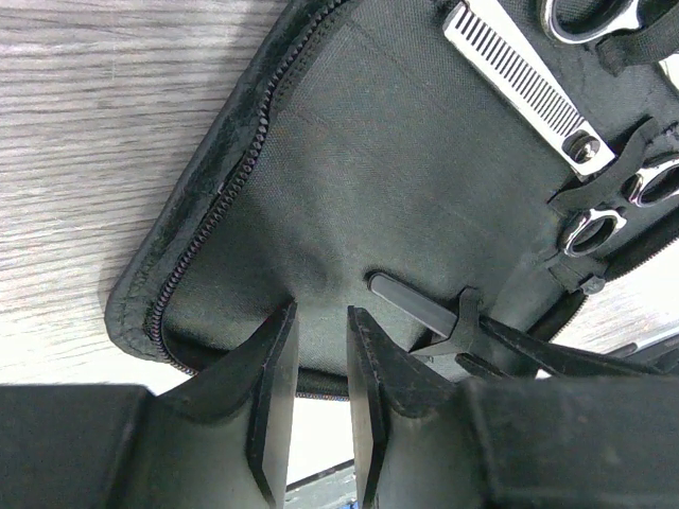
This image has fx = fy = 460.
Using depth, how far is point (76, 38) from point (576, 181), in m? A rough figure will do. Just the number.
0.16

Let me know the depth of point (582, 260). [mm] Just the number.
210

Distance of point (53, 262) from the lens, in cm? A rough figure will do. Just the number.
11

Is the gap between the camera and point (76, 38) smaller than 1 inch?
no

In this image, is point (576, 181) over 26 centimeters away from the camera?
no

